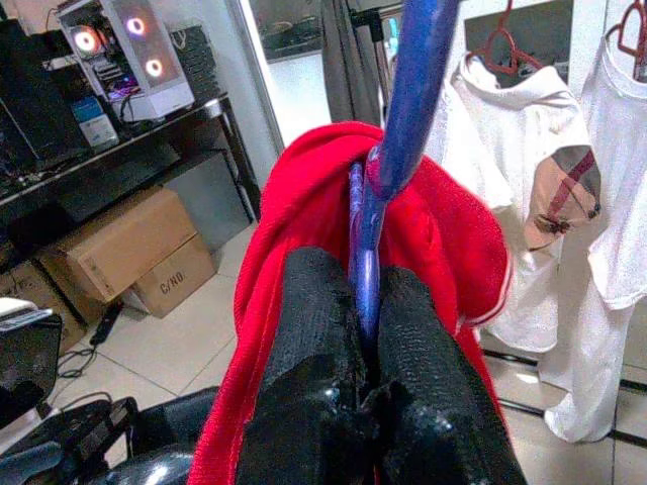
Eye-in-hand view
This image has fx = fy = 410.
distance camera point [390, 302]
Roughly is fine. 75 millimeters
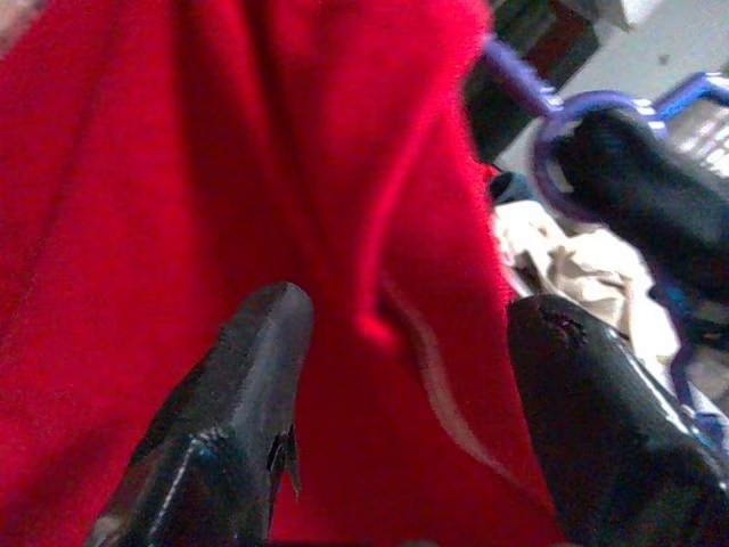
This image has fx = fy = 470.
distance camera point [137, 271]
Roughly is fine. 143 millimeters
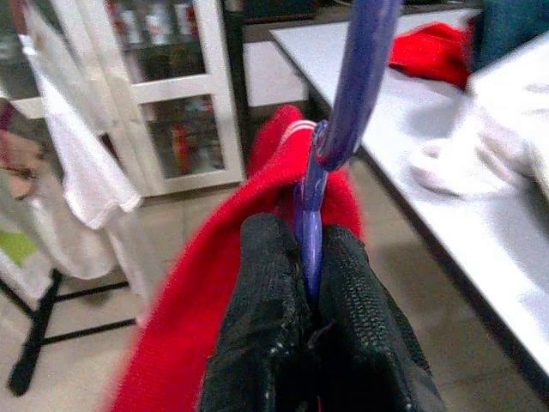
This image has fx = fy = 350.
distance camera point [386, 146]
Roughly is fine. 301 millimeters
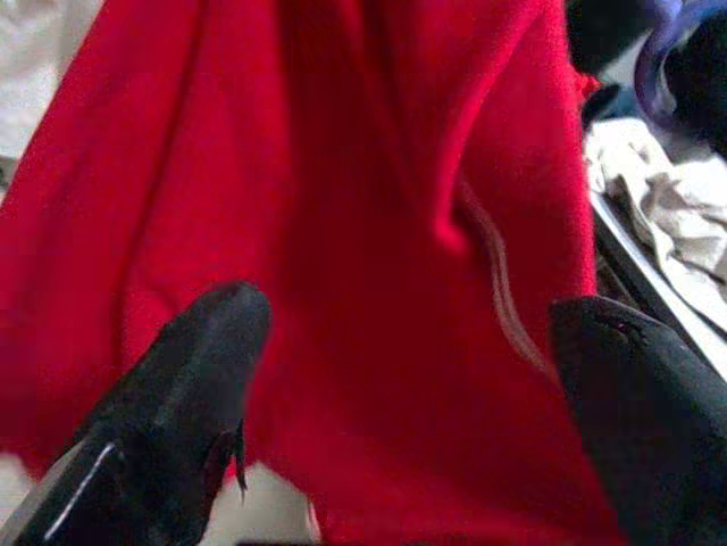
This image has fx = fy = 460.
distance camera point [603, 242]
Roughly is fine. 633 millimeters
